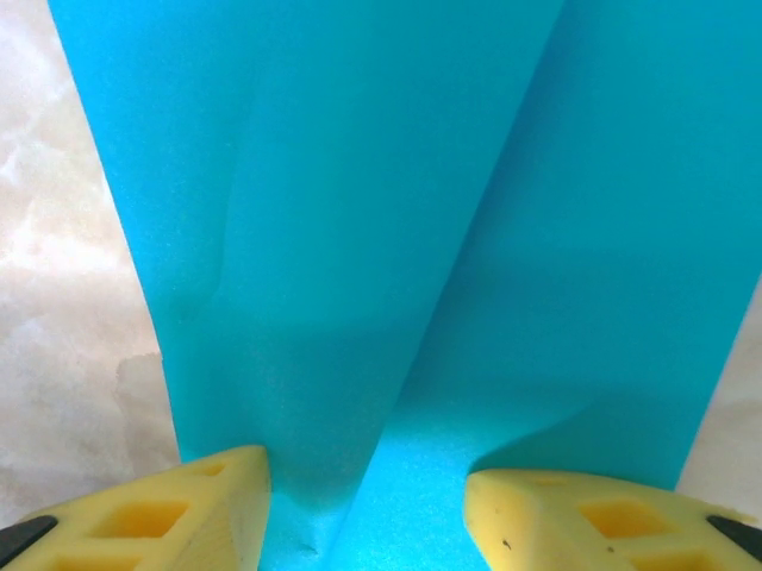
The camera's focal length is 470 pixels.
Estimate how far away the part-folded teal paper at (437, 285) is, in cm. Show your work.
Real span ≈ 9.3 cm
Edges: (143, 285), (754, 285)
Span in the image = 754 - 143 = 611 px
Depth = focal length × real span / span in the image = 470 × 9.3 / 611 = 7.2 cm
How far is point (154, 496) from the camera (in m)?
0.07
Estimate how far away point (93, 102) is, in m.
0.07
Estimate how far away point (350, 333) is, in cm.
7.5
